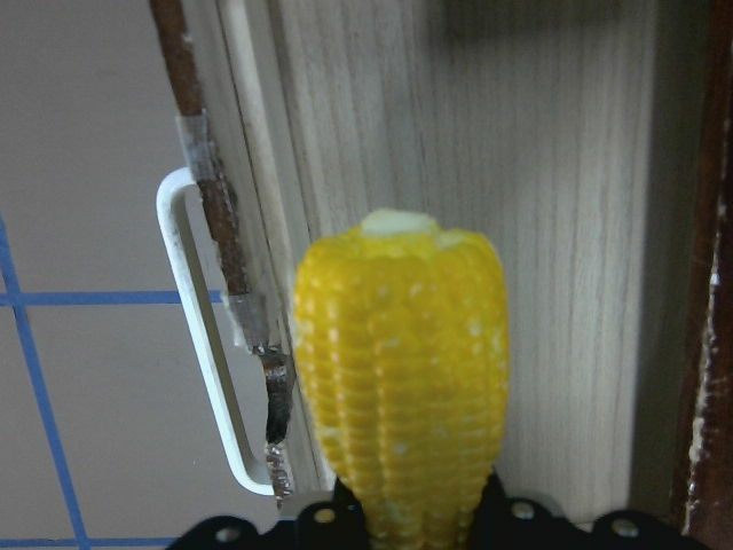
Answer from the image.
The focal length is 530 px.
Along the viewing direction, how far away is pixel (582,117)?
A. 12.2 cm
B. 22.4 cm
B.
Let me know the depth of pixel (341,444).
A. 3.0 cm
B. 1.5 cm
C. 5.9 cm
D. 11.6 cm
D.
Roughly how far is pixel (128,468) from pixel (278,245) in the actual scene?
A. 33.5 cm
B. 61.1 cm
A.
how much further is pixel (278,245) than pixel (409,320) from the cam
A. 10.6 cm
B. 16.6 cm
A.
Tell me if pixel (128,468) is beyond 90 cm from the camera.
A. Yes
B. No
B.
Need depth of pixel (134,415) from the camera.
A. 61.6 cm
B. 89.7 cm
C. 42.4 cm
C.
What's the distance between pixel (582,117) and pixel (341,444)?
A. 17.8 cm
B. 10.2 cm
A.
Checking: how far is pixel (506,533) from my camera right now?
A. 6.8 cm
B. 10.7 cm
B.
